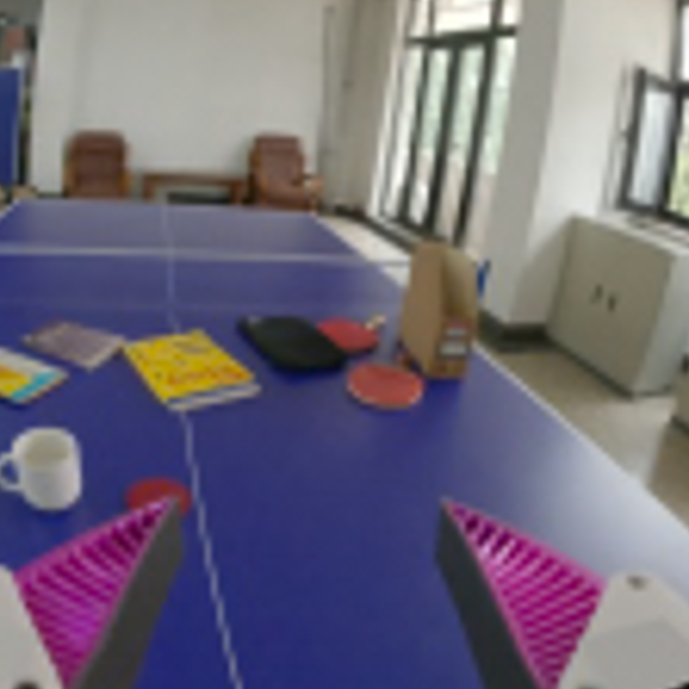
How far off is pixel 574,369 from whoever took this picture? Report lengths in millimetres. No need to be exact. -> 3399
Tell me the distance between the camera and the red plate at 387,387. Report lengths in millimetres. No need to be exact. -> 1105
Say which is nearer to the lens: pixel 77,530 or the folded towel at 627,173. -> Not in frame
